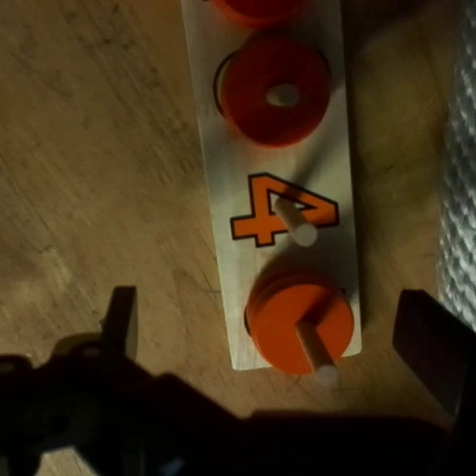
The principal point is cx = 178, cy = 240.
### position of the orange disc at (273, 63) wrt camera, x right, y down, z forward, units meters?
(0.031, -0.057, 0.156)

